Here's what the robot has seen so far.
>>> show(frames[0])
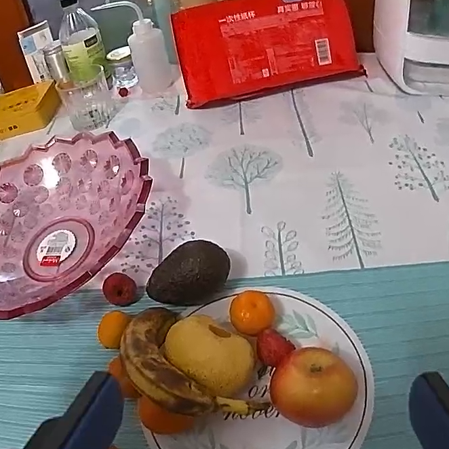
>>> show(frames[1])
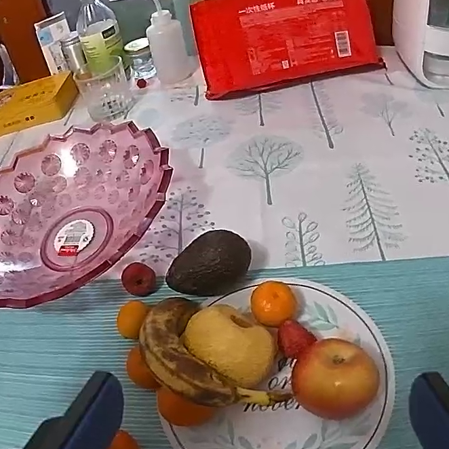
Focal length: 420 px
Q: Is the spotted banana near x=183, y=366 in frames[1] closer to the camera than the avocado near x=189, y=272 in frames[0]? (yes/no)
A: Yes
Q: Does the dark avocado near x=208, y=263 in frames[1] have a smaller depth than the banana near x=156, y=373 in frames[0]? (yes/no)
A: No
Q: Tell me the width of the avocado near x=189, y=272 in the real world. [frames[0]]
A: 77 mm
